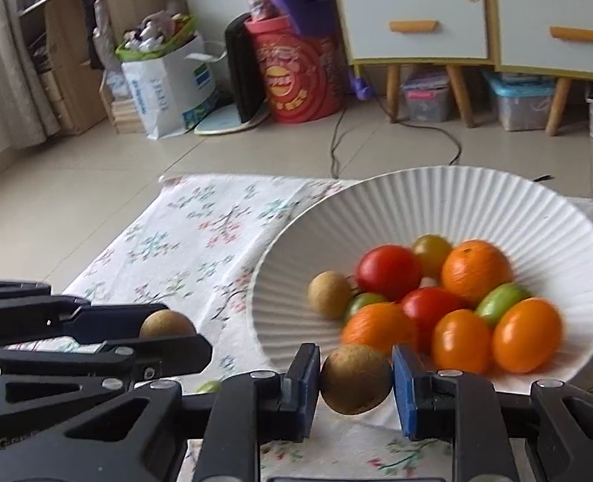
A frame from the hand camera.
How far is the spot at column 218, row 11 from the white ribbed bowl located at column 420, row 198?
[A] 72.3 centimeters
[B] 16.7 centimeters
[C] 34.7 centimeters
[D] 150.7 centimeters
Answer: D
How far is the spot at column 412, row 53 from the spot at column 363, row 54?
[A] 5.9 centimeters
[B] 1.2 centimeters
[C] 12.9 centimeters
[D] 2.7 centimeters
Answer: C
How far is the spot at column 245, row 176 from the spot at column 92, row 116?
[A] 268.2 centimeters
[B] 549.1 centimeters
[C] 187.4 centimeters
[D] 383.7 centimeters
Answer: C
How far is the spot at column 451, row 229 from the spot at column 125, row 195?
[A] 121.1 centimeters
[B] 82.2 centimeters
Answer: A
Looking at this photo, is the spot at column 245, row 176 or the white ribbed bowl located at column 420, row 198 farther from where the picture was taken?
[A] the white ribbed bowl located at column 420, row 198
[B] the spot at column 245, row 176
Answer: B
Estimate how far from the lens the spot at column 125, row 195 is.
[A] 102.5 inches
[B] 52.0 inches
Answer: B
